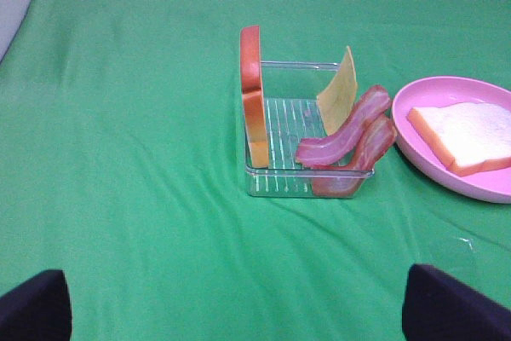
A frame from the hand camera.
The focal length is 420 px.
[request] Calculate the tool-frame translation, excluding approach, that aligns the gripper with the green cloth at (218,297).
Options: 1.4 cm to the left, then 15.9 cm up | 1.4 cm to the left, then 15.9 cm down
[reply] 1.4 cm to the left, then 15.9 cm down
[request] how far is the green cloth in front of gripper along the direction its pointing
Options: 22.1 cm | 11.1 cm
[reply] 22.1 cm
